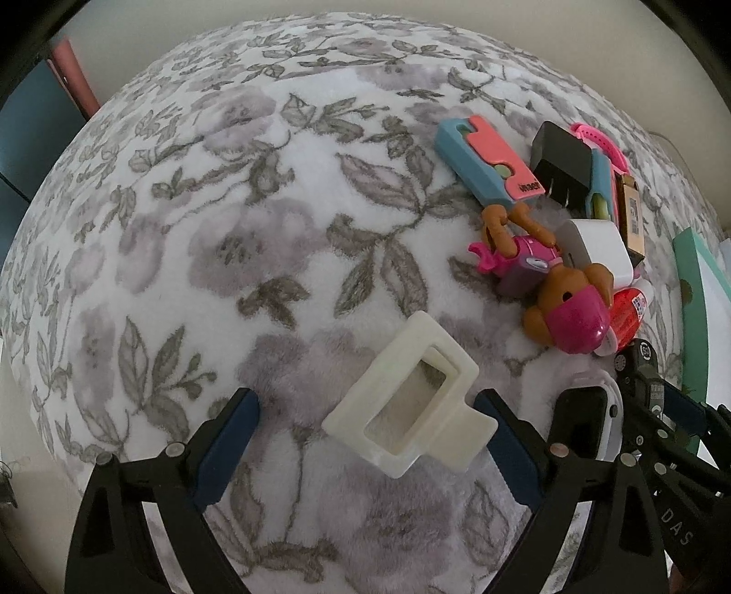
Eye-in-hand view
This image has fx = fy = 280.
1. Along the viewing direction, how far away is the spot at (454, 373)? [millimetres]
95 millimetres
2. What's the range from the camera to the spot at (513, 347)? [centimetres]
12.0 centimetres
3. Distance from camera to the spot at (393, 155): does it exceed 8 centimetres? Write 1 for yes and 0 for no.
1
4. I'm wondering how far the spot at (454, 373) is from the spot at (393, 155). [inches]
5.1 inches
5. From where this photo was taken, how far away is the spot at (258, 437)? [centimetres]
10.8 centimetres
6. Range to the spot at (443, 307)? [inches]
4.9 inches
